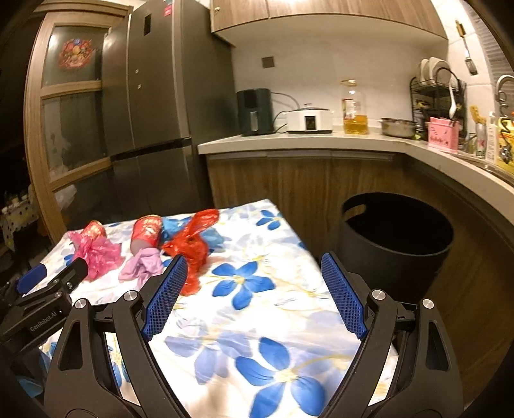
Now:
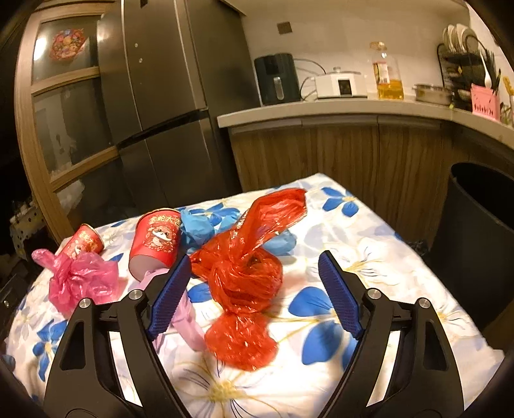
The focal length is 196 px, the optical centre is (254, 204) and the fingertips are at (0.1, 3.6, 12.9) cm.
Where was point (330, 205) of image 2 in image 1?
[261, 222]
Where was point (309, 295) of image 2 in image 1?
[224, 267]
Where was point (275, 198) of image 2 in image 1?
[204, 213]
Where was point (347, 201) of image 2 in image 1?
[275, 220]
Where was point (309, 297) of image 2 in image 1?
[224, 268]
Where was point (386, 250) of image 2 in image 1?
[285, 251]
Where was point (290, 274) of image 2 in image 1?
[218, 256]
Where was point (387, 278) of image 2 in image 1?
[276, 266]
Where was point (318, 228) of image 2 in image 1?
[248, 235]
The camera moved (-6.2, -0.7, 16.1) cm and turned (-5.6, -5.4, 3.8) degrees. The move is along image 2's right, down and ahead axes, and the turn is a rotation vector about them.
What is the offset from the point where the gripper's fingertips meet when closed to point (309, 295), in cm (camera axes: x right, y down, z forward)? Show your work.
Match in image 1: (224, 267)
Lens distortion: too large to triangulate
Estimated depth ≈ 16.0 cm
Right of the camera ≈ 5.0 cm
Down from the camera ≈ 8.2 cm
From the fingertips = (right, down, depth) - fingertips = (5.0, 8.2, 16.0) - (0.1, 3.6, 12.9) = (4.9, 4.6, 3.1) cm
If I closed now, would that point be between the fingertips? no
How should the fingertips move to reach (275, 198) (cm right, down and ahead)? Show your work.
Match in image 1: (204, 213)
Lens distortion: small
Without the rotation = (204, 213) rotated by (5.6, 5.4, -3.8) degrees = (223, 196)
Parallax in x = 223 - 275 = -52 px
Pixels from centre = 223 - 254 = -31 px
Depth = (focal length × move right - pixels from centre × move ahead) / parallax = (196 × (-6.2) - (-31) × 16.1) / (-52) = (-1215.2 - (-499.1)) / (-52) = -716.1 / (-52) = 13.8 cm
Right of the camera = (x - centre x) × depth / focal length = (275 - 254) × 13.8 / 196 = 1.5 cm
Down from the camera = (y - centre y) × depth / focal length = (198 - 204) × 13.8 / 196 = -0.4 cm
From the fingertips = (right, down, depth) - fingertips = (1.5, -0.4, 13.8) - (0.1, 3.6, 12.9) = (1.4, -4.0, 0.9) cm
If I closed now, would that point be between the fingertips? no
